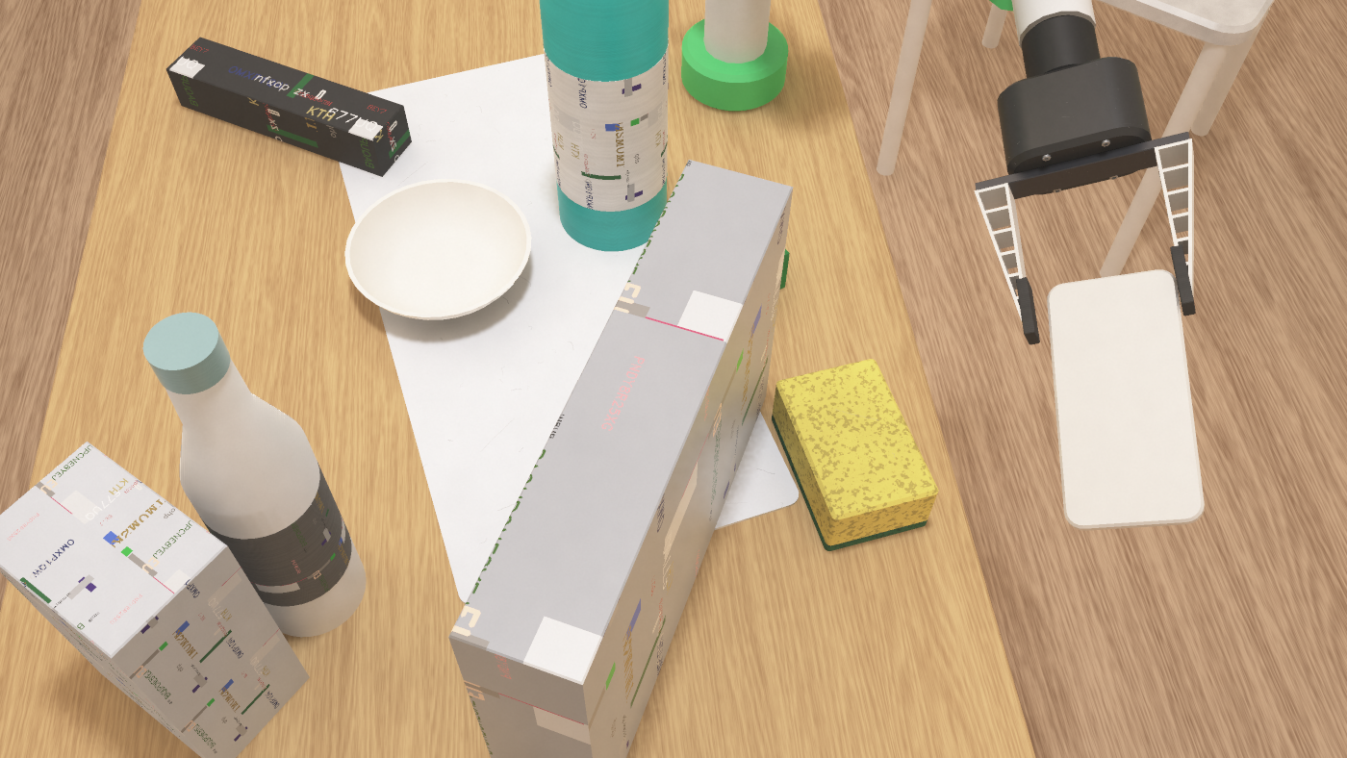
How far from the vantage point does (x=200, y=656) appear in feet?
1.797

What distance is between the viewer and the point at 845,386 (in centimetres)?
71.5

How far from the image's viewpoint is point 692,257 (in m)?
0.575

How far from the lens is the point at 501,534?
1.598 feet

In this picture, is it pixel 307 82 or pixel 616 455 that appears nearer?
pixel 616 455

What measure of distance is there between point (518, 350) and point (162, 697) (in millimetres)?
315

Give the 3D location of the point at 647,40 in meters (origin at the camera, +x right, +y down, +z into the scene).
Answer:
(-0.015, -0.196, 0.692)

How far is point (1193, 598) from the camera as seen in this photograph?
148.0cm

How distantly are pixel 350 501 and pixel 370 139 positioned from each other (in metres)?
0.271

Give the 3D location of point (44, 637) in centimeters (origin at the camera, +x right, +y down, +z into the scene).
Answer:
(-34.7, 14.3, 66.0)

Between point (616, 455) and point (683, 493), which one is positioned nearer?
point (616, 455)

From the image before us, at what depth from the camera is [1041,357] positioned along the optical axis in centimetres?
169.5

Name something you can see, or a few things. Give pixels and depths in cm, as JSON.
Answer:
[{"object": "sponge", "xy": [852, 454], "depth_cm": 68.7}, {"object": "box", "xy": [291, 106], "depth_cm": 85.4}]

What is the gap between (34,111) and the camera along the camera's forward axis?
1965mm

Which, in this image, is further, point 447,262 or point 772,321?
point 447,262

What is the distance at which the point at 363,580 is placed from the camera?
0.674 m

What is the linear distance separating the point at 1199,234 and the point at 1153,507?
4.415 feet

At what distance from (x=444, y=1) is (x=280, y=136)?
0.648 ft
